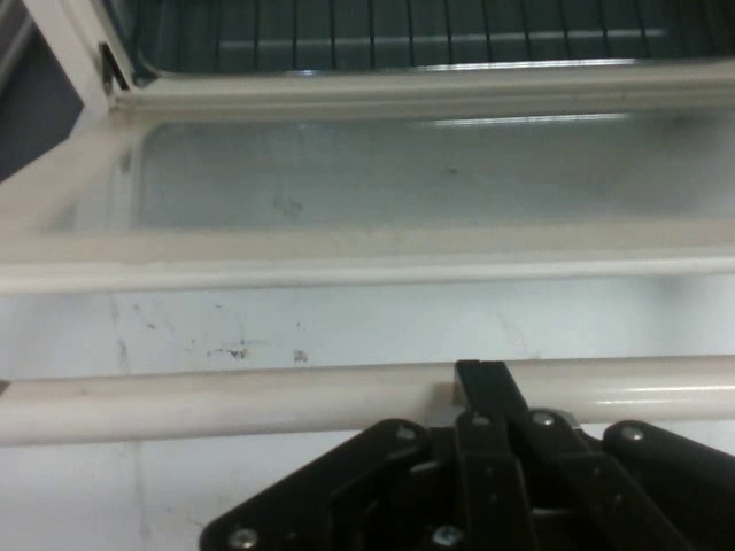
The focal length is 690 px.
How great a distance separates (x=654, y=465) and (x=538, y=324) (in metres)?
0.244

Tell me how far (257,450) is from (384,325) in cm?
9.1

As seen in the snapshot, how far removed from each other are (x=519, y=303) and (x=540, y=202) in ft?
0.198

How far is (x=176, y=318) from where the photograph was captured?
0.381 m

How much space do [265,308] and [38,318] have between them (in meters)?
0.125

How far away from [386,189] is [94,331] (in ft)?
0.586

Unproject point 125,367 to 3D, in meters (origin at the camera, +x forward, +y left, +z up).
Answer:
(0.374, 0.130, -0.050)

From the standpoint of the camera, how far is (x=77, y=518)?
34.2 cm

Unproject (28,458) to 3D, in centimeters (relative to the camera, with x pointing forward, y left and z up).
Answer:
(35.5, 17.2, -9.3)

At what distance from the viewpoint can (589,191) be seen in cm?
39.3

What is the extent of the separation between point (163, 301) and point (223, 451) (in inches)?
3.59

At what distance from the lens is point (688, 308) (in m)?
0.373

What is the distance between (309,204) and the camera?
1.296 ft

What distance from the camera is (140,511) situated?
0.345 metres

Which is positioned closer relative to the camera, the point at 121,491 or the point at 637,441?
the point at 637,441

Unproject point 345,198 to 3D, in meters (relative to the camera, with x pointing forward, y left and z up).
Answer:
(0.396, 0.013, 0.044)

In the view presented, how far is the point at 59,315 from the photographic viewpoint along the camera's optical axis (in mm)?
385

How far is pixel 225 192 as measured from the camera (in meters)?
0.398

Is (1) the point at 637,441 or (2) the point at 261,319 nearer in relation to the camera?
(1) the point at 637,441

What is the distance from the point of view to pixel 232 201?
396 mm

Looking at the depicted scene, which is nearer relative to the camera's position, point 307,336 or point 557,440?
point 557,440
